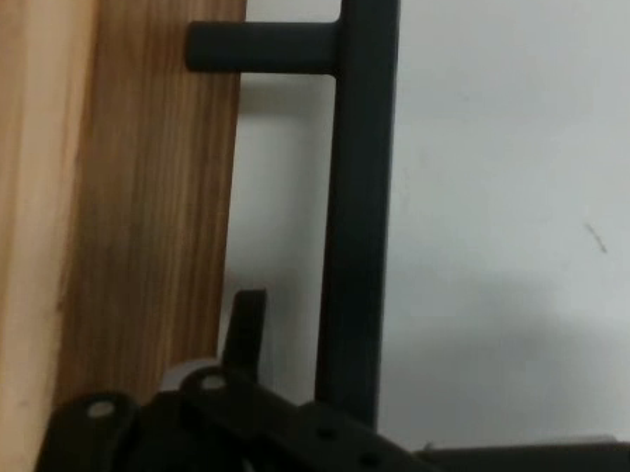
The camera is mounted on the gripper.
Query: distance camera pixel x=513, y=27
Tell me briefly.
Result: The distance between the lens and pixel x=513, y=27 is 26.2 cm.
Query: distance camera pixel x=494, y=141
Tell me briefly.
Result: The distance between the lens and pixel x=494, y=141 is 25.8 cm.
Query: distance camera pixel x=557, y=322
Tell me briefly.
Result: The distance between the lens and pixel x=557, y=322 is 24.6 cm.
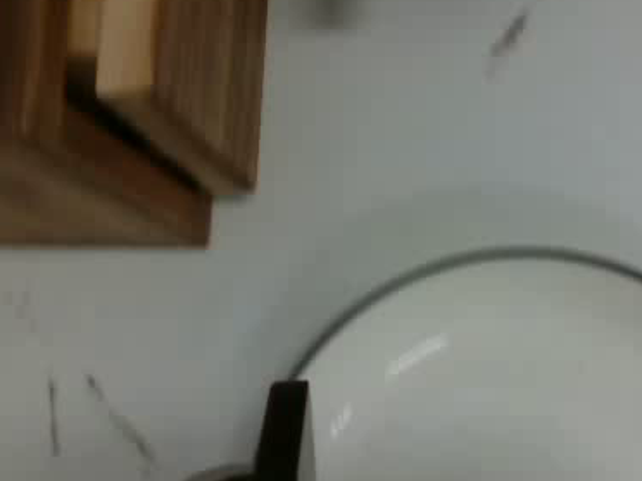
Query: distance camera pixel x=268, y=278
Tell me briefly.
Result: The distance between the lens and pixel x=268, y=278 is 37.2 cm.
Query: distance camera pixel x=577, y=174
Tell me briefly.
Result: The distance between the lens and pixel x=577, y=174 is 35.8 cm.
Query: distance camera pixel x=233, y=102
Tell me briefly.
Result: The distance between the lens and pixel x=233, y=102 is 34.6 cm.
